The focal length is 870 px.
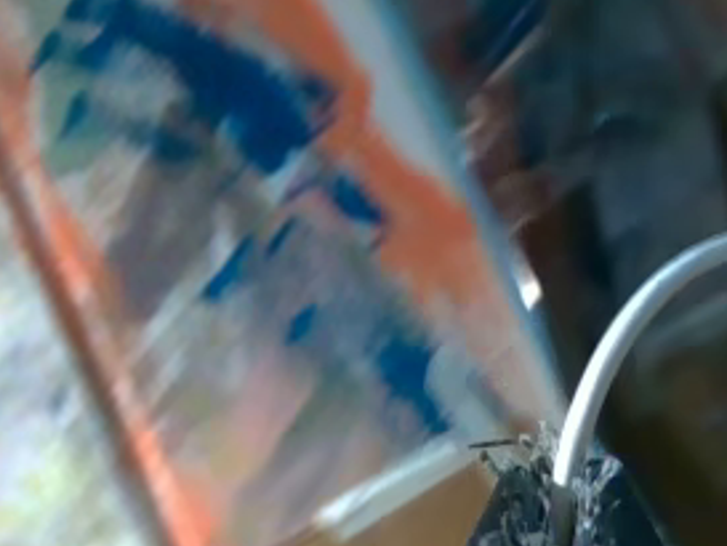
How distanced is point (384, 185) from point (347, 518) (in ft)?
1.365

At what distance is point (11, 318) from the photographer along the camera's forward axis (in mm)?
1035

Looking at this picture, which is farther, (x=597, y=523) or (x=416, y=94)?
(x=416, y=94)

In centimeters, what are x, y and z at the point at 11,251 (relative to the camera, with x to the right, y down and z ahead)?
(-38.0, -2.6, 105.4)

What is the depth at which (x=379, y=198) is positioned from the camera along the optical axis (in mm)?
1146

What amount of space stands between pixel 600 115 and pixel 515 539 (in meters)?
1.219

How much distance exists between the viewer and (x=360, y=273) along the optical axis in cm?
111.6

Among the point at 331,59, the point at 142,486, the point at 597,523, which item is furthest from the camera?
the point at 331,59

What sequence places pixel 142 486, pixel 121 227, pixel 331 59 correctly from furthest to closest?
1. pixel 331 59
2. pixel 121 227
3. pixel 142 486

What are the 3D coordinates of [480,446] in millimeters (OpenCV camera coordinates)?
(148, 215, 1083)

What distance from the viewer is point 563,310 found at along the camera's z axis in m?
1.110

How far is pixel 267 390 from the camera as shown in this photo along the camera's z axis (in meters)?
1.060

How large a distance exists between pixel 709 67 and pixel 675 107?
0.334 ft

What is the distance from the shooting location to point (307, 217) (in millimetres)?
1122

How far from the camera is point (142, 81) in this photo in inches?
44.51

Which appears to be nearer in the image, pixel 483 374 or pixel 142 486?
pixel 142 486

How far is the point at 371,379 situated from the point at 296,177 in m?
0.274

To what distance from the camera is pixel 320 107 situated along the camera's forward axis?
3.822 feet

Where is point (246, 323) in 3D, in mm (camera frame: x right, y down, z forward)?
(-131, 58, 1075)

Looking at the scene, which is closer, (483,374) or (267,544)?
(267,544)

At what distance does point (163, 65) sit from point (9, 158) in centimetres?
20.8

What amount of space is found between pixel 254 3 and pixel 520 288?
0.521 meters

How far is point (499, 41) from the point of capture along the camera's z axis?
1.230 meters
